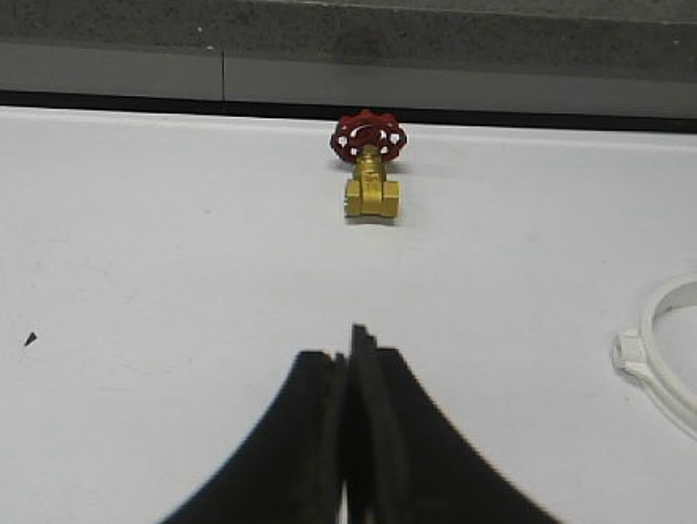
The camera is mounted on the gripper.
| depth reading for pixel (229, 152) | 55.6 cm |
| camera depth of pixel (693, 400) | 39.4 cm |
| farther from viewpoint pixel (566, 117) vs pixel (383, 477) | pixel (566, 117) |
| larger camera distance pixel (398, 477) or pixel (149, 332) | pixel (149, 332) |
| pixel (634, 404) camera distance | 41.1 cm |
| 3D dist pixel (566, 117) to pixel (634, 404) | 27.0 cm |
